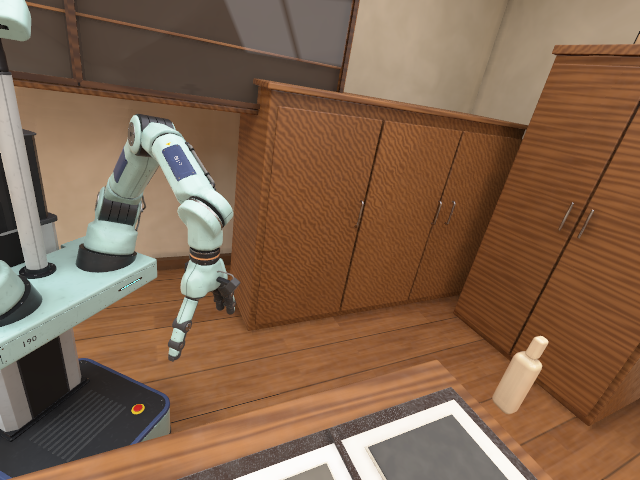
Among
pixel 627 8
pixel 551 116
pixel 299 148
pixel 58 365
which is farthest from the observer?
pixel 627 8

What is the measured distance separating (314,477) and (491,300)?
7.160 feet

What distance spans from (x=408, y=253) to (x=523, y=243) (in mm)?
758

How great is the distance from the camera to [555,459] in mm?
1791

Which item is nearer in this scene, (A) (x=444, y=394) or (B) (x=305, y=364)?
(A) (x=444, y=394)

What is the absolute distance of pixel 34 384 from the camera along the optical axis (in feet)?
4.051

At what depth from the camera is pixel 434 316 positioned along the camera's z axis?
2802mm

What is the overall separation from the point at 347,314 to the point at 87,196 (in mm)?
2034

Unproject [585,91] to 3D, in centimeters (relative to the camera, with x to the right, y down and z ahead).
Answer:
(150.1, -84.0, 193.5)

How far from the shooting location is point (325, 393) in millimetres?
1021

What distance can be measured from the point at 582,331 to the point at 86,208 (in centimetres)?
328.4

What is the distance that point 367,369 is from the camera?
214.9 centimetres

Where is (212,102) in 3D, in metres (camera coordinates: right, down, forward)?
(-0.537, -0.686, 1.709)

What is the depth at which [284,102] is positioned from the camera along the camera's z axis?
171.1 cm

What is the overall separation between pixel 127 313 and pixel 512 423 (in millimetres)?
2449

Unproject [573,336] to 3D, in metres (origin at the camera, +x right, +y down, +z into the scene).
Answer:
(1.519, 0.578, 2.050)

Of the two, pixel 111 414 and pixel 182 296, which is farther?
pixel 182 296

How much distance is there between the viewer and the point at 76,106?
2.120 meters

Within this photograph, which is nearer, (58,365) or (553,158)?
(58,365)

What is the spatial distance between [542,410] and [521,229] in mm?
1129

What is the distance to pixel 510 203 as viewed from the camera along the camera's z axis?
7.752 feet

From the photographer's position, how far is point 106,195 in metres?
1.060

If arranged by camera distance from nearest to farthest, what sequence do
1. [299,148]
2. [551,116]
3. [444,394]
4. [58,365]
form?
[444,394] → [58,365] → [299,148] → [551,116]
